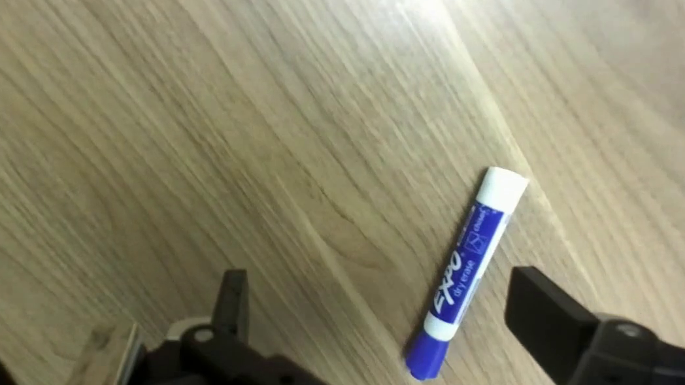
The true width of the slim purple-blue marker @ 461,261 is 1.8 cm.
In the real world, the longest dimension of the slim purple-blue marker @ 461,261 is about 12.5 cm.
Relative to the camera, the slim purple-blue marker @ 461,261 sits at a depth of 24.5 cm.
